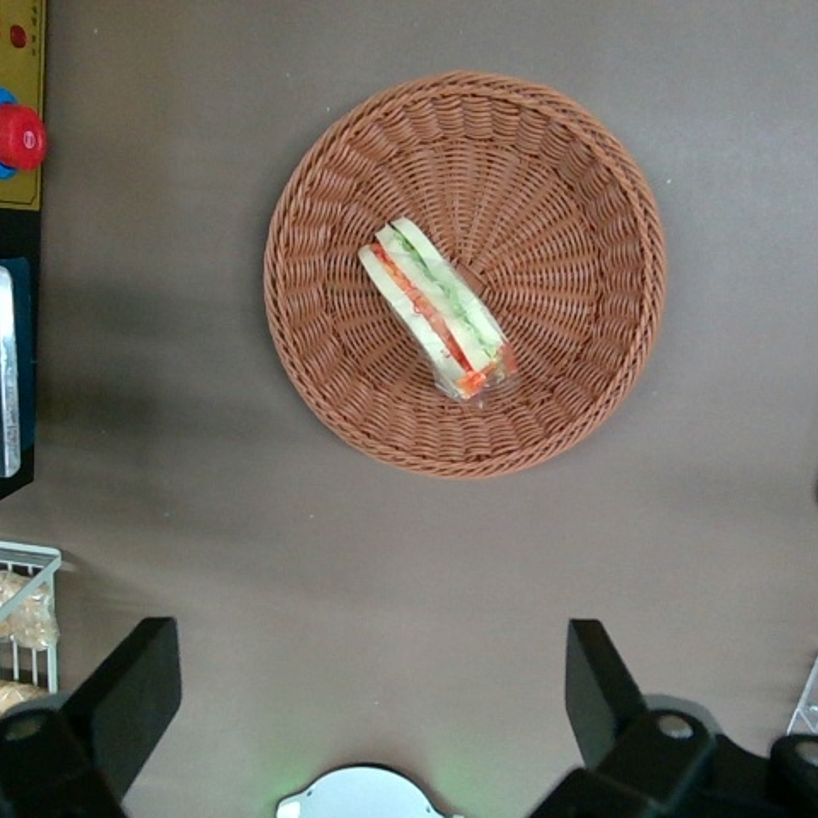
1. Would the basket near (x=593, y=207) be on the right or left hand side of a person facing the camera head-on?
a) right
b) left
b
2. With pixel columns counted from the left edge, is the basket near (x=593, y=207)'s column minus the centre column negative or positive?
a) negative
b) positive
b
